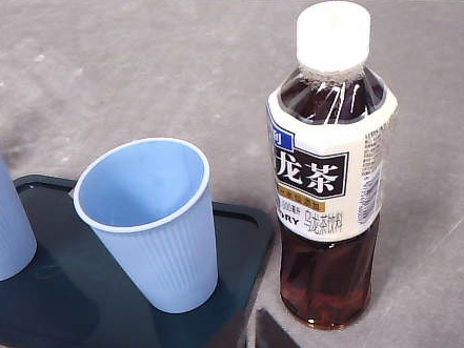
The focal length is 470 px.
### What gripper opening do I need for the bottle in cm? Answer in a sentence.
A gripper closing on the bottle needs an opening of about 5.1 centimetres.

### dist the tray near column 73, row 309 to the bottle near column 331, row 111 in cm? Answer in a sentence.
The estimated distance from the bottle near column 331, row 111 to the tray near column 73, row 309 is 25.2 centimetres.

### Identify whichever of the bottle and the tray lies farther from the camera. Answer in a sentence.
For the bottle versus the tray, the deeper object is the tray.

